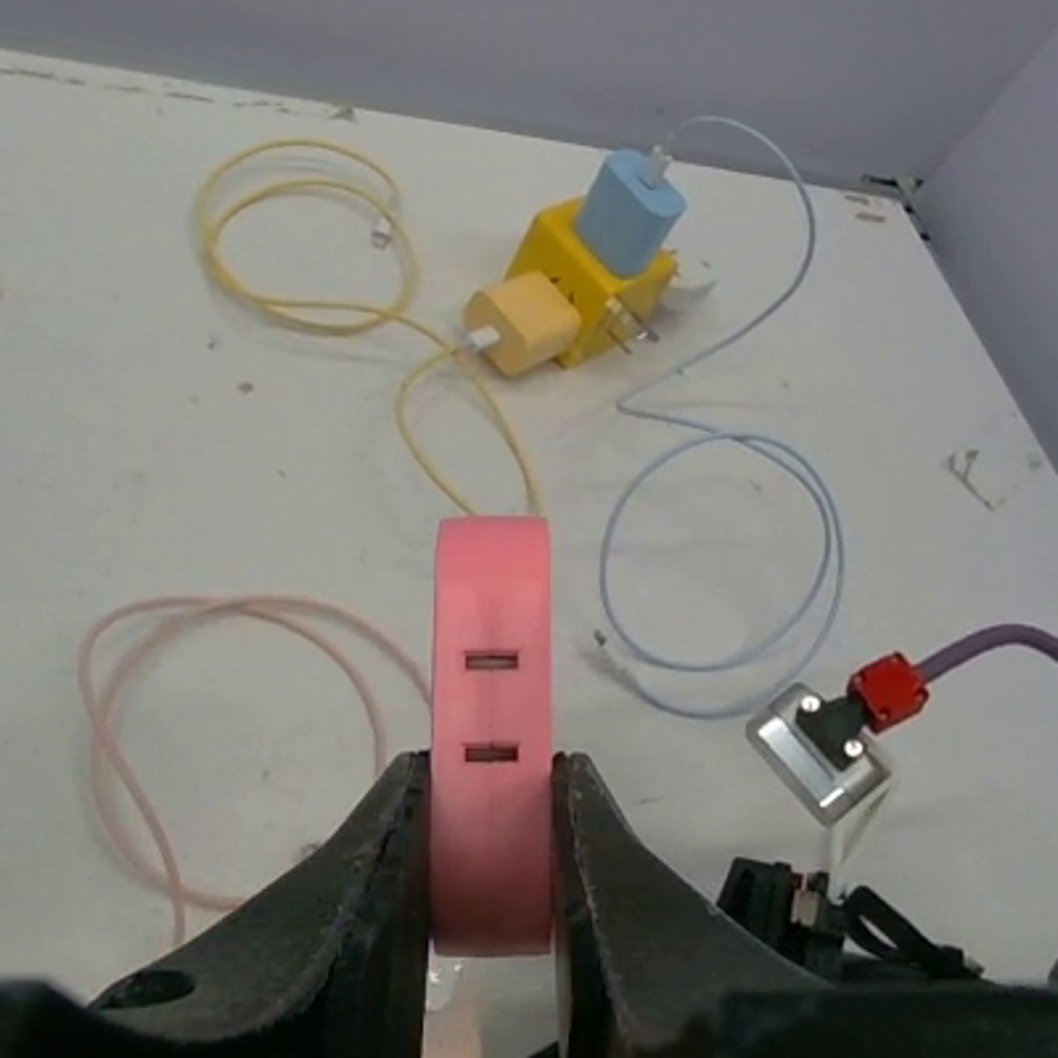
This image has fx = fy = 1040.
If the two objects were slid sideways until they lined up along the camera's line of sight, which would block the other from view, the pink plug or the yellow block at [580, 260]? The pink plug.
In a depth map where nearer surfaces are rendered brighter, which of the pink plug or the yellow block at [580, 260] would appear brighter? The pink plug.
